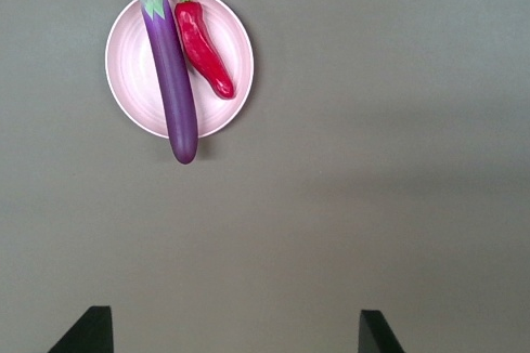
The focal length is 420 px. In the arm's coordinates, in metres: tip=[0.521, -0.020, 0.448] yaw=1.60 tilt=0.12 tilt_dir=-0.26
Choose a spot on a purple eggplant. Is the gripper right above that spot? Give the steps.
Purple eggplant: at (170, 65)
Going straight down, the gripper lands at: (266, 154)
Gap right in the picture ~ -0.115 m
Gap up in the picture ~ 0.124 m
Picture right, in the arm's axes = (cos(yaw), sin(yaw)) = (cos(1.60), sin(1.60)) = (-0.029, 1.000)
Picture up, in the arm's axes = (-sin(yaw), cos(yaw)) = (-1.000, -0.029)
Move = gap right * picture right + gap up * picture up = -0.115 * (-0.029, 1.000) + 0.124 * (-1.000, -0.029) = (-0.121, -0.119) m
New position = tip + move = (0.521, -0.020) + (-0.121, -0.119) = (0.400, -0.139) m
Distance to move = sqrt((-0.121)**2 + (-0.119)**2) = 0.170 m
Lined up (within 0.02 m)? 0.170 >= 0.02, so no
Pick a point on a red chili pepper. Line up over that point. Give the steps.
Red chili pepper: at (199, 49)
Going straight down, the gripper lands at: (266, 154)
Gap right in the picture ~ -0.080 m
Gap up in the picture ~ 0.144 m
Picture right, in the arm's axes = (cos(yaw), sin(yaw)) = (cos(1.60), sin(1.60)) = (-0.029, 1.000)
Picture up, in the arm's axes = (-sin(yaw), cos(yaw)) = (-1.000, -0.029)
Move = gap right * picture right + gap up * picture up = -0.080 * (-0.029, 1.000) + 0.144 * (-1.000, -0.029) = (-0.142, -0.084) m
New position = tip + move = (0.521, -0.020) + (-0.142, -0.084) = (0.379, -0.104) m
Distance to move = sqrt((-0.142)**2 + (-0.084)**2) = 0.165 m
Already lined up (within 0.02 m)? 0.165 >= 0.02, so no
